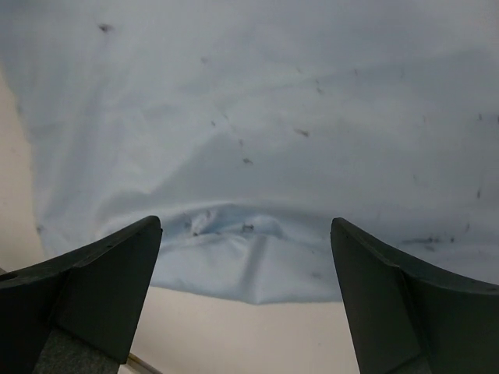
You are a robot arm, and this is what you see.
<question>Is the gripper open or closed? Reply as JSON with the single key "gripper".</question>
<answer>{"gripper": "open"}</answer>
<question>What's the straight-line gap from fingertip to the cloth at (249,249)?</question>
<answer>My estimate: 13.0cm.</answer>
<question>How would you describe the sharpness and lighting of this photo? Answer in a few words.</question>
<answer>Soft and slightly blurry, with dim lighting</answer>
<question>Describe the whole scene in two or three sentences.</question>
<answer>A pale blue-grey cloth with small dark marks scattered over it lies on an off-white surface, with some wrinkles near its lower edge. Two dark gripper fingers reach in from the lower left and lower right corners. A thin dark object is partly visible at the bottom left.</answer>
